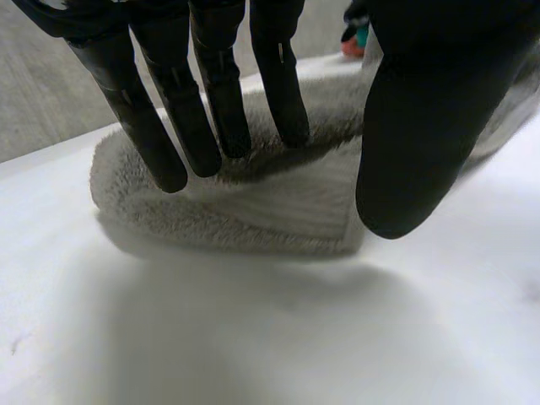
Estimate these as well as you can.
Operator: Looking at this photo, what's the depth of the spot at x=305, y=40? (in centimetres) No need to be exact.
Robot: 96
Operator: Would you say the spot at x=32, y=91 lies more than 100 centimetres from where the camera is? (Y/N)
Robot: N
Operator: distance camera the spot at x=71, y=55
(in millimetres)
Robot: 563
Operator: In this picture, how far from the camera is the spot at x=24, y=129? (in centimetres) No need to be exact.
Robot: 54
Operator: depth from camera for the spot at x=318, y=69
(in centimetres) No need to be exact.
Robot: 66
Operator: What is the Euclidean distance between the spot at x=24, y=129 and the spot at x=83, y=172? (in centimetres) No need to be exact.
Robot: 30
